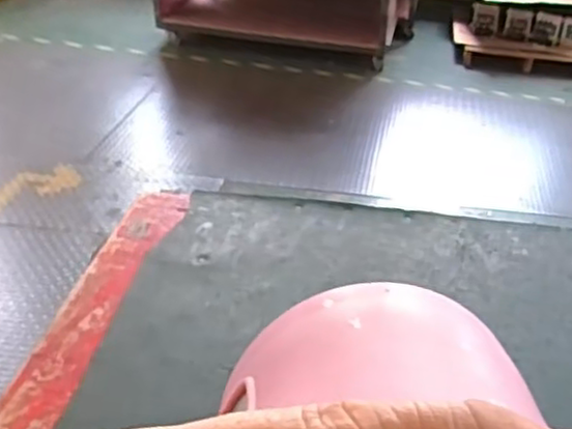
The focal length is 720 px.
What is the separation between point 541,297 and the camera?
3.444ft

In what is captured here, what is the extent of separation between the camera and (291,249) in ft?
3.843

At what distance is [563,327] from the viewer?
984 mm

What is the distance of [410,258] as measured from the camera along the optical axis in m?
1.150

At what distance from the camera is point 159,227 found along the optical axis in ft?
4.030

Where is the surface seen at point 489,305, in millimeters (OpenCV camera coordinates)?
(308, 136, 1039)

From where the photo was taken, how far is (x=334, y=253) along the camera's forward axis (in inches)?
45.43

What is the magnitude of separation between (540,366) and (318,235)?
17.21 inches

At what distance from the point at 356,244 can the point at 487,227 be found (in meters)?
0.241

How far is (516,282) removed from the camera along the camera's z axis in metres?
1.093

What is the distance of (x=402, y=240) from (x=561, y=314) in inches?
11.90

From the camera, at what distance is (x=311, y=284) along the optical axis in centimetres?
109.1

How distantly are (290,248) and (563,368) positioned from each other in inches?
18.62

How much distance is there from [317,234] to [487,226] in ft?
0.990

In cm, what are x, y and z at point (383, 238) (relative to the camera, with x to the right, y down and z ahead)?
(16.9, 4.1, 120.6)

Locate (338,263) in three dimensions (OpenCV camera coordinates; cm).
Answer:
(8.7, 7.8, 113.3)

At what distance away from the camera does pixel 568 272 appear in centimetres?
111.3
